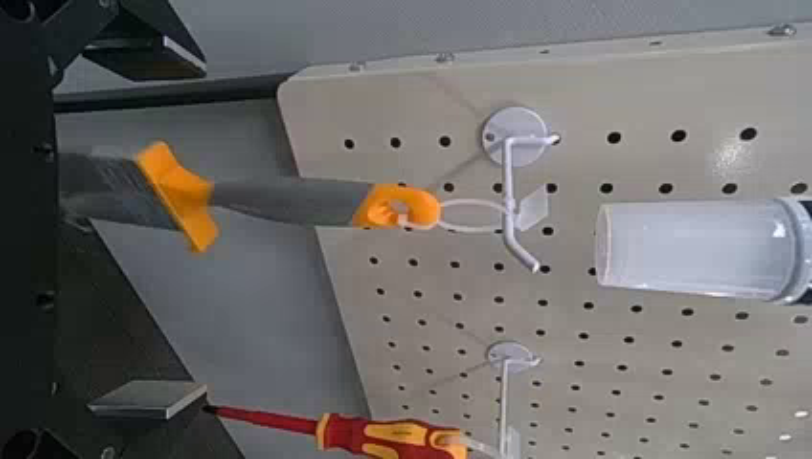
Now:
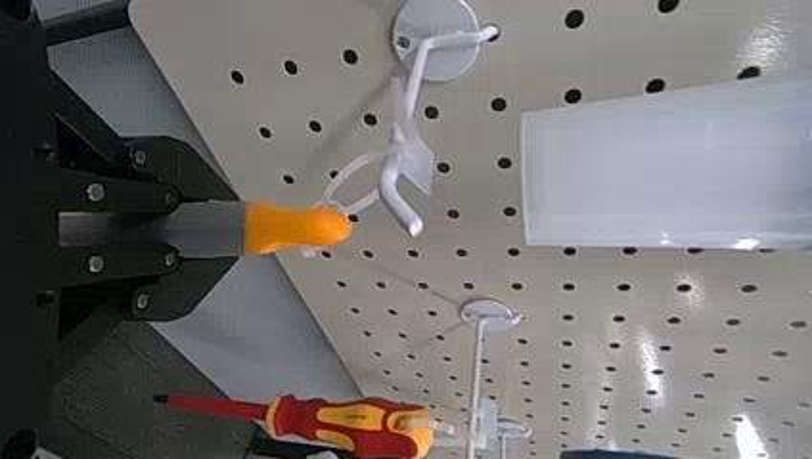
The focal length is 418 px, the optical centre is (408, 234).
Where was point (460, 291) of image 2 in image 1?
[491, 333]
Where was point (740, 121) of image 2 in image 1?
[734, 224]
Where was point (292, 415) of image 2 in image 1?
[341, 431]
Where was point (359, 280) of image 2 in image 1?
[403, 316]
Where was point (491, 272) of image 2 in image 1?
[520, 318]
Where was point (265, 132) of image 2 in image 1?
hidden
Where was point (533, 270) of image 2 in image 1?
[556, 319]
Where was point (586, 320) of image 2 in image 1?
[594, 367]
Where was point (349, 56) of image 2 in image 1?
[444, 141]
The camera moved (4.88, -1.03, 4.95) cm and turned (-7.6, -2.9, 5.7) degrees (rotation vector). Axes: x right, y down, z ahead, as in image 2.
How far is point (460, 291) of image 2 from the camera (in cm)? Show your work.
Match in image 1: (491, 333)
Lens distortion: small
Corrected for the turn = (491, 333) rotated by (7.6, 2.9, -5.7) degrees = (518, 267)
Shift in x = 518 - 460 = 58 px
Pixels from centre = 518 - 408 = 110 px
Depth = (focal length * move right - pixels from centre * move ahead) / shift = (418 * 4.88 - 110 * 4.95) / 58 = (2039.84 - 544.5) / 58 = 1495.34 / 58 = 25.8 cm
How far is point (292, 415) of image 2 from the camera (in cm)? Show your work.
Match in image 1: (341, 431)
Lens distortion: small
Corrected for the turn = (341, 431) rotated by (7.6, 2.9, -5.7) degrees = (381, 370)
Shift in x = 381 - 292 = 89 px
Pixels from centre = 381 - 408 = -27 px
Depth = (focal length * move right - pixels from centre * move ahead) / shift = (418 * 4.88 - (-27) * 4.95) / 89 = (2039.84 - (-133.65)) / 89 = 2173.49 / 89 = 24.4 cm
